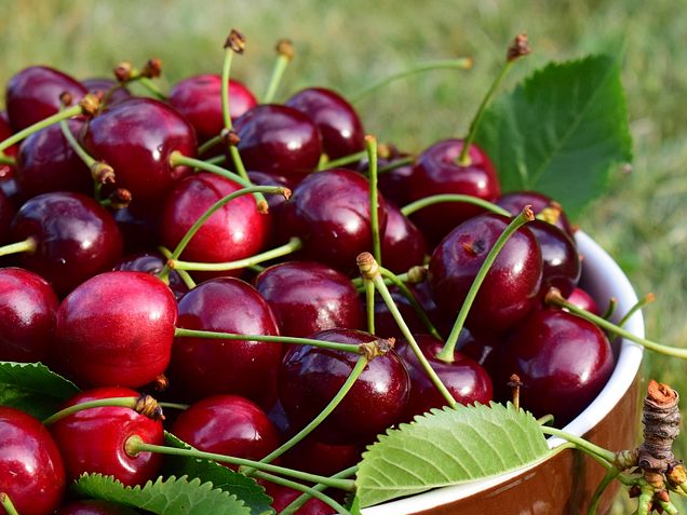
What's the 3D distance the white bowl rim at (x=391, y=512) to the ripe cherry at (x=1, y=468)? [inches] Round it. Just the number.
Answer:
3
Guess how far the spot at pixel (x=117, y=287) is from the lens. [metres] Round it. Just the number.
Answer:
0.36
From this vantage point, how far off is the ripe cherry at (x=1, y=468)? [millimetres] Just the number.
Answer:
335
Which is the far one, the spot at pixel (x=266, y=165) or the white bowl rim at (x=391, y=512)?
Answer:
spot at pixel (x=266, y=165)
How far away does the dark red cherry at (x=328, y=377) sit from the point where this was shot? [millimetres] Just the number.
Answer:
346
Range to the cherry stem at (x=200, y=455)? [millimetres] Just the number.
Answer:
341
